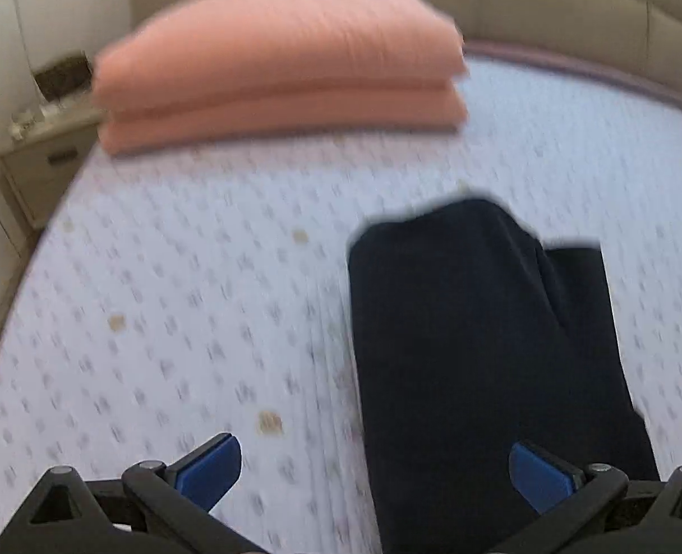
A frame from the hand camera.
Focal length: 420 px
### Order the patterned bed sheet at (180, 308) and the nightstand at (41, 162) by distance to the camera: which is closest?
The patterned bed sheet, by the look of it.

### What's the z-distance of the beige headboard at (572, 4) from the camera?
906 millimetres from the camera.

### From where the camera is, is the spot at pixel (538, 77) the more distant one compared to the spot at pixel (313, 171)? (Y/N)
Y.

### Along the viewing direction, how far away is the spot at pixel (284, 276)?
421 millimetres, roughly.

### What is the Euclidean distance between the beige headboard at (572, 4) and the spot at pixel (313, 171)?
About 1055 millimetres, straight-line.

